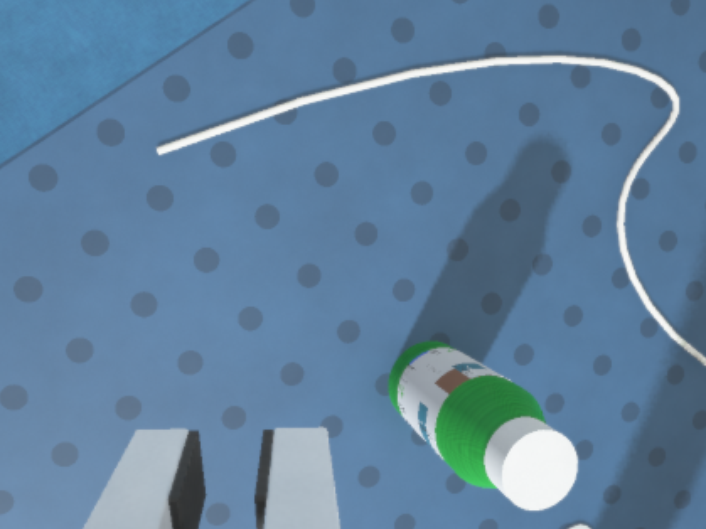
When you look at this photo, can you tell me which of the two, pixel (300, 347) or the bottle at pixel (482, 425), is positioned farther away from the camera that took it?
Pixel (300, 347).
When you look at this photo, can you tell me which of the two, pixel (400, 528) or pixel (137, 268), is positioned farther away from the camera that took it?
Pixel (400, 528).
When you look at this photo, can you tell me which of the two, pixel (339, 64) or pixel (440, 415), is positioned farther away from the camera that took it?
Pixel (339, 64).
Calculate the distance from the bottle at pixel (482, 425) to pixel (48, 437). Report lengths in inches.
7.7 inches.
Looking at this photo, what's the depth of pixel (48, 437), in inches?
10.6 inches.
